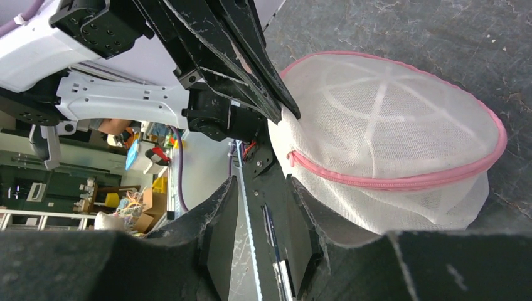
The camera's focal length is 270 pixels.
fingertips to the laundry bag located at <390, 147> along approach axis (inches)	0.6
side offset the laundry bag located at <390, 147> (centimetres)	right 7.2
